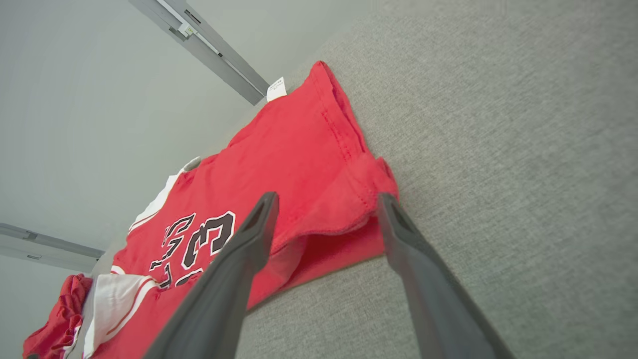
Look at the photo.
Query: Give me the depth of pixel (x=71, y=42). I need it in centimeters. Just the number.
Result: 50.3
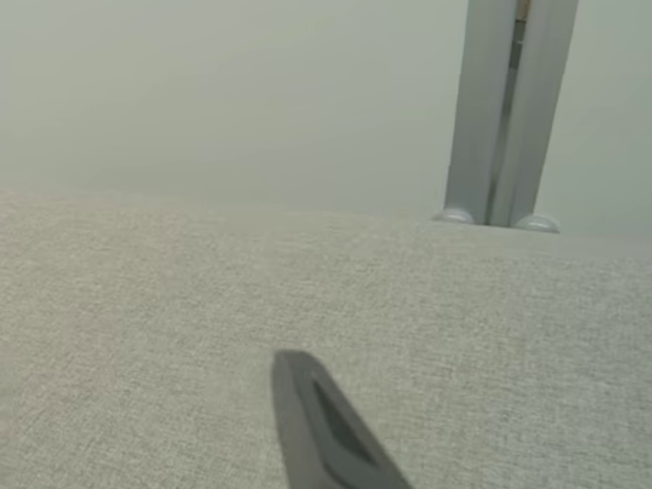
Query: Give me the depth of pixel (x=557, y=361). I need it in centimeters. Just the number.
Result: 29.8
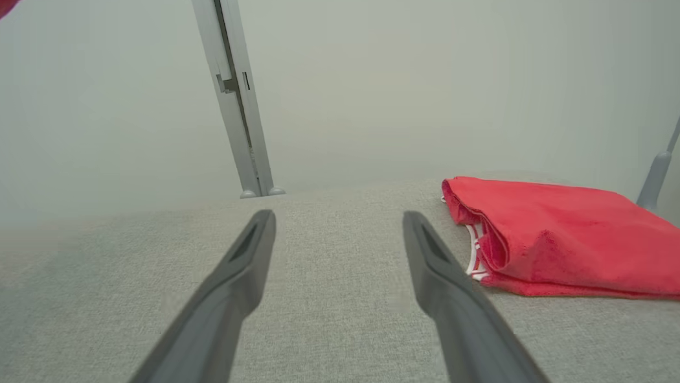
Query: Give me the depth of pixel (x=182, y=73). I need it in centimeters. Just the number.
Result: 62.5
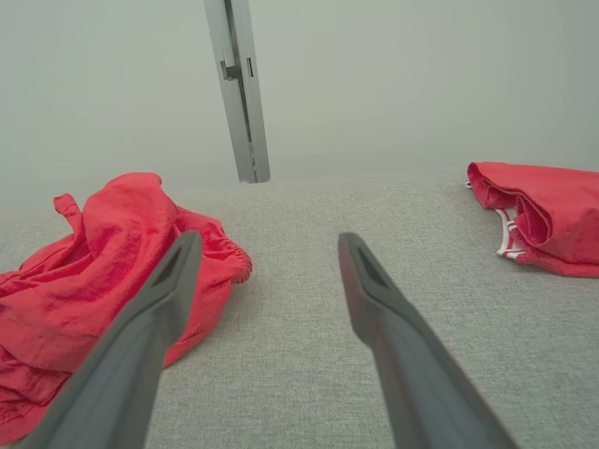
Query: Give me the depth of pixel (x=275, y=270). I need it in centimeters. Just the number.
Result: 29.6
